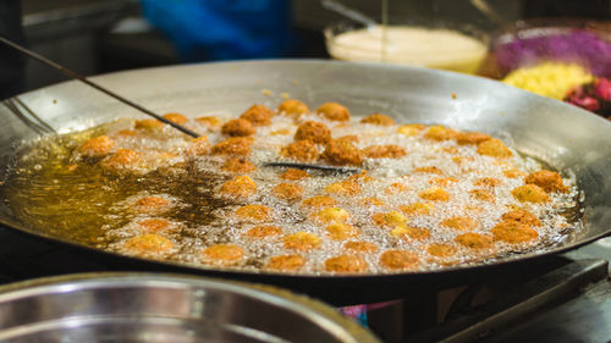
the fried dough ball at (148,244) longest visible dimension: 1.7 in
